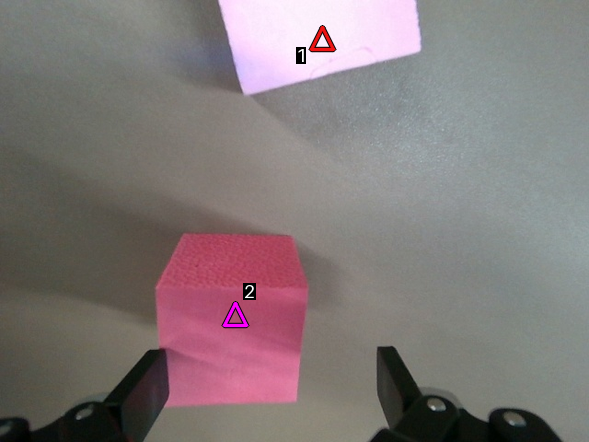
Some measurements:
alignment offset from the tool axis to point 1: right by 0.02 m / up by 0.12 m
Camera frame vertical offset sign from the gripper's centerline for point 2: up
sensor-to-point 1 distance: 0.11 m
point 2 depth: 0.14 m
